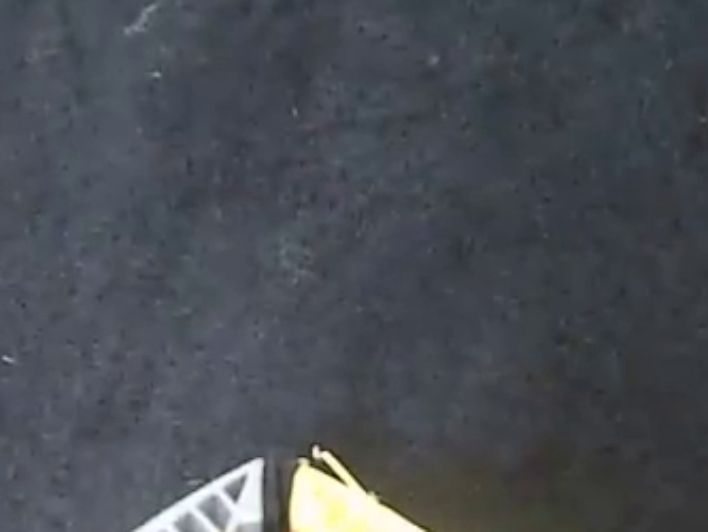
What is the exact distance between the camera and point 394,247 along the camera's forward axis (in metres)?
0.142

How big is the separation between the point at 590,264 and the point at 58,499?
0.280ft

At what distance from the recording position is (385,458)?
0.141 metres

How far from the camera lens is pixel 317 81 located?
0.142m

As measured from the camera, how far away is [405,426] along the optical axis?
142 millimetres

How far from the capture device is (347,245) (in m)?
0.142

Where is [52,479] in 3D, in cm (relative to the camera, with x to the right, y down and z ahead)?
(-4.4, 3.1, 13.9)

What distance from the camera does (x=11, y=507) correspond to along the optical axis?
13.9 cm

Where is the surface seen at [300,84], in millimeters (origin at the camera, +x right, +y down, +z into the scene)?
(-8, -26, 142)

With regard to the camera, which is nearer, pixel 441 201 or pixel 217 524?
pixel 217 524

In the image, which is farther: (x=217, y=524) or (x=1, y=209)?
(x=1, y=209)

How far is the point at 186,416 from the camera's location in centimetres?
14.0

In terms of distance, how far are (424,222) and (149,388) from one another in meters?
0.047

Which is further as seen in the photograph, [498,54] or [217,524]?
[498,54]

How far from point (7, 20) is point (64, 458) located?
6.4 cm

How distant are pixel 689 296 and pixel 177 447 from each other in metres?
0.078

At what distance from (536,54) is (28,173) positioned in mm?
76

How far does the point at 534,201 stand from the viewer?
5.63 inches

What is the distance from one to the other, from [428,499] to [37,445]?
0.058 metres

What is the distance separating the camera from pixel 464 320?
0.142 m

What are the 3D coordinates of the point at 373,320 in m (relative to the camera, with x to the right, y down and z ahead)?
(0.003, 0.008, 0.142)
